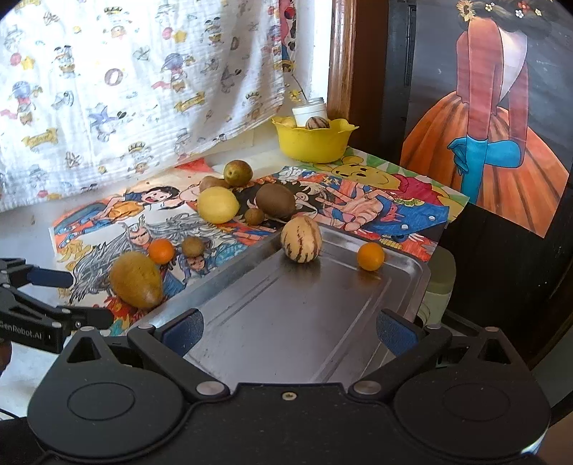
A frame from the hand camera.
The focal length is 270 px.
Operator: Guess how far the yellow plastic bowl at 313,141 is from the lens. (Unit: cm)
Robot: 56.8cm
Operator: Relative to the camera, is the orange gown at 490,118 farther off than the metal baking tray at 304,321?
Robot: yes
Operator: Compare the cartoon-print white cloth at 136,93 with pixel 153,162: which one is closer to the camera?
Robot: the cartoon-print white cloth at 136,93
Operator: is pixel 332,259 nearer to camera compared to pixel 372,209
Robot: yes
